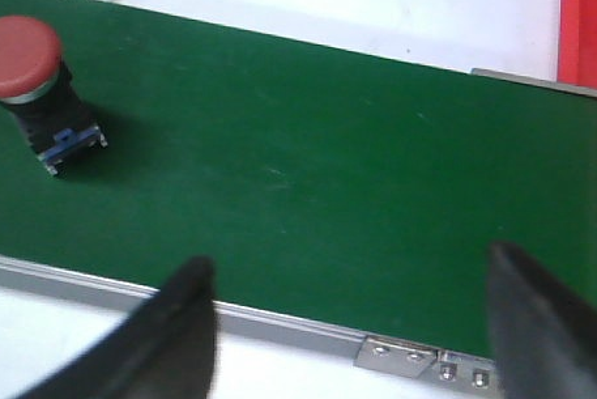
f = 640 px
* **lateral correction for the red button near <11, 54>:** Left.
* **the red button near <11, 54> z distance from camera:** 24.9 cm.
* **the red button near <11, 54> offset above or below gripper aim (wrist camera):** Up by 0.8 cm.
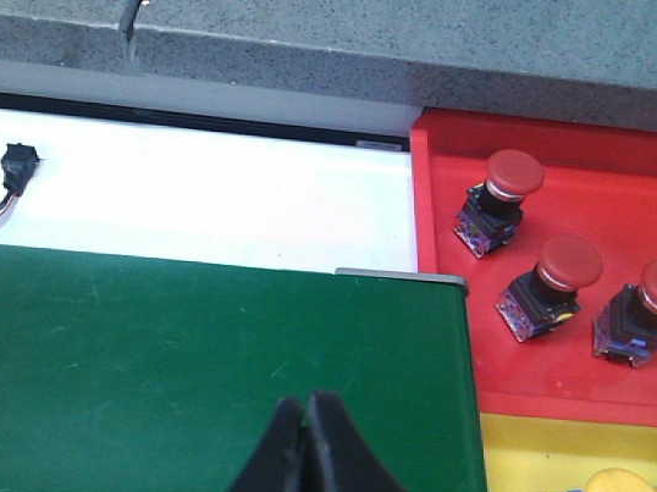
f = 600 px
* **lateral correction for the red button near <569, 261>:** Right.
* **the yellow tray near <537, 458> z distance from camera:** 36.8 cm.
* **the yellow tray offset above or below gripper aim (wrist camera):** Down by 16.1 cm.
